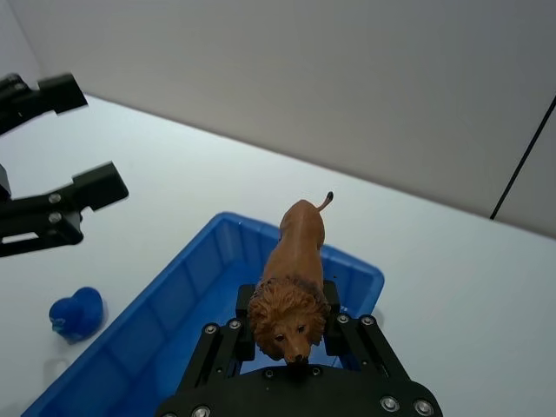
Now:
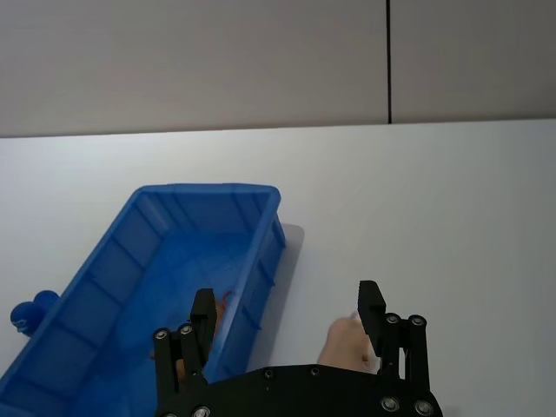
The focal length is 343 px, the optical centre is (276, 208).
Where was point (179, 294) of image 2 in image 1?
hidden
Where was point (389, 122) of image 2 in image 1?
[492, 217]
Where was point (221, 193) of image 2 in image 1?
hidden
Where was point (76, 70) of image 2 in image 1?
[178, 54]
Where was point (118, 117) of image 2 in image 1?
[200, 111]
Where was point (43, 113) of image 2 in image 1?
[125, 80]
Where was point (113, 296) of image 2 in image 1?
[163, 325]
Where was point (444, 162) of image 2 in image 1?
[555, 291]
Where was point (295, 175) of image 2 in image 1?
[381, 244]
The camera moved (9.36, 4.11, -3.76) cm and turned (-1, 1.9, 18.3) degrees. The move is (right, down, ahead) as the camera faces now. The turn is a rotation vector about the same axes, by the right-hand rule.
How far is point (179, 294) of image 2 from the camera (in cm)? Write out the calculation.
Same point in image 1: hidden, so can't triangulate
Depth by eye ~ 36.9 cm
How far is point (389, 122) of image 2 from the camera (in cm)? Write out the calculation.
Same point in image 1: (492, 217)
Lens distortion: small
Corrected for the turn = (492, 217) rotated by (1, -1.9, -18.3) degrees = (468, 146)
Parallax in x = 468 - 389 = 79 px
Pixels from centre = 468 - 276 = 192 px
Depth = (focal length * move right - pixels from centre * move ahead) / parallax = (343 * 9.36 - 192 * (-3.76)) / 79 = (3210.48 - (-721.92)) / 79 = 3932.4 / 79 = 49.8 cm
